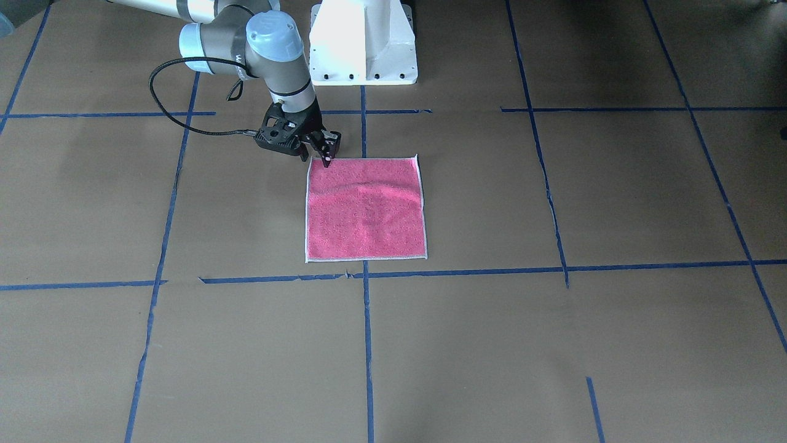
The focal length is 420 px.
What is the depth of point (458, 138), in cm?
97.7
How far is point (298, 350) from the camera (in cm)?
77.3
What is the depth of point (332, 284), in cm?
82.5
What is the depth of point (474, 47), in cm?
110.3
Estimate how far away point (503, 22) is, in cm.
113.4
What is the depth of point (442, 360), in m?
0.78
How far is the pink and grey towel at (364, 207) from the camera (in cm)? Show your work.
Physical size: about 24.5 cm
Endpoints: (306, 209), (423, 205)
Size in the image = sqrt((423 - 306)^2 + (209 - 205)^2) = 117 px
Depth = focal length * physical size / size in the image = 420 * 24.5 / 117 = 87.9 cm
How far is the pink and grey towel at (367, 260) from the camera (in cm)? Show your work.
Physical size: about 24.2 cm
Endpoints: (306, 263), (428, 258)
Size in the image = sqrt((428 - 306)^2 + (263 - 258)^2) = 122 px
Depth = focal length * physical size / size in the image = 420 * 24.2 / 122 = 83.3 cm
